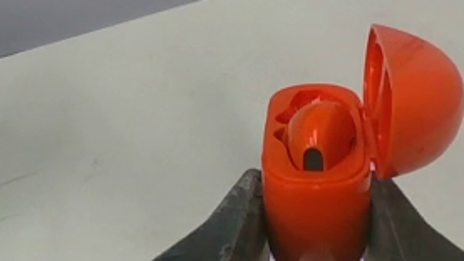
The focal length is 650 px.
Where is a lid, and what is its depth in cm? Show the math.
Location: (414, 87)
Edges: (364, 102), (463, 102)
Span in the image = 463 - 364 = 99 px
Actual span: about 1.9 cm
Distance = focal length * actual span / span in the image = 650 * 1.9 / 99 = 12.5 cm
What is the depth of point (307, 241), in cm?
11.7
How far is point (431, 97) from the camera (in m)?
0.115
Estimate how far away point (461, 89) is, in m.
0.122
